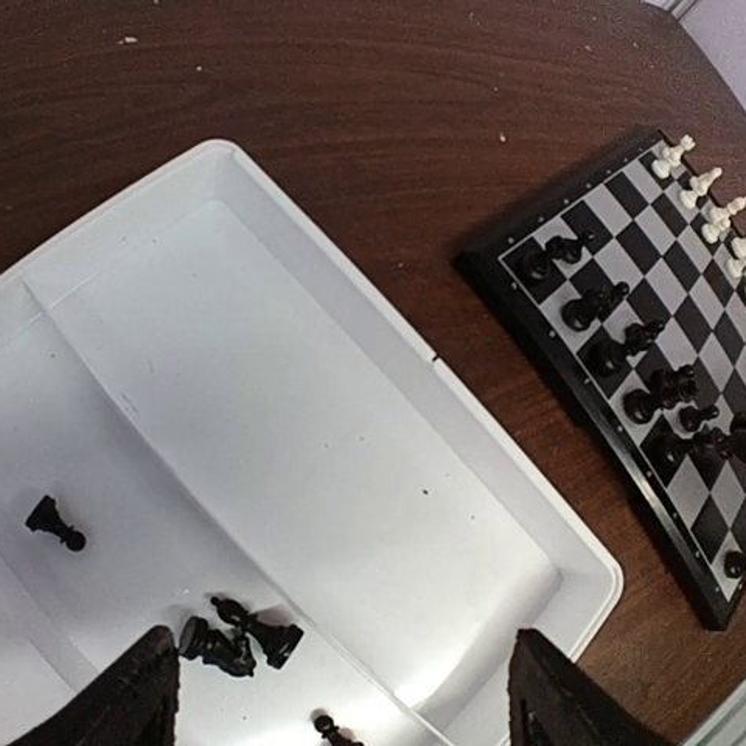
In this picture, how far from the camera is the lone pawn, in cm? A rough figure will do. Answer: 18 cm.
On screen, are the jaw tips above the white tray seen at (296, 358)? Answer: No.
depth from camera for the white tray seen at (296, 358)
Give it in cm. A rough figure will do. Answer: 23 cm.
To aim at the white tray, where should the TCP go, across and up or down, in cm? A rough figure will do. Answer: 2 cm left / 0 cm up.
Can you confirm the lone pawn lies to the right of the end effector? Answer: No.
